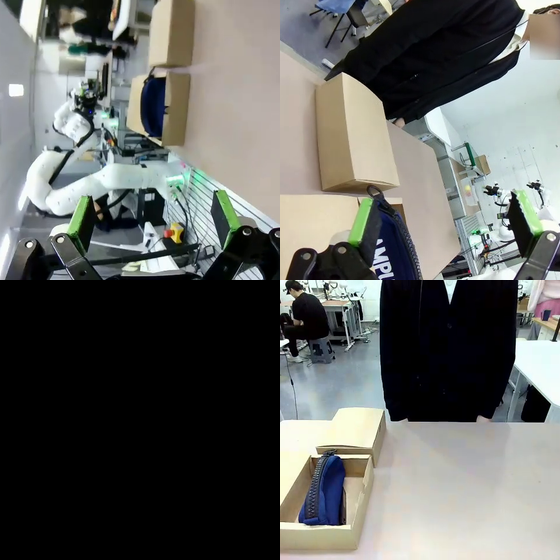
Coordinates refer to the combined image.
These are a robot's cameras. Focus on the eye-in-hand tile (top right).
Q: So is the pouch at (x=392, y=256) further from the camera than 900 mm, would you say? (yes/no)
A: No
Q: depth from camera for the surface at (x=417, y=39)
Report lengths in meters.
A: About 0.638 m
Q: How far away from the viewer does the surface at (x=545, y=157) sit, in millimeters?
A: About 3264 mm
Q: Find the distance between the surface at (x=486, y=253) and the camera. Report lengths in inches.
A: About 89.0 in
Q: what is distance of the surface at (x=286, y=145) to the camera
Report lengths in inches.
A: About 15.1 in
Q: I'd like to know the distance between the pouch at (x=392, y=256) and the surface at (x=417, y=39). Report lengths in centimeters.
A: About 56.5 cm
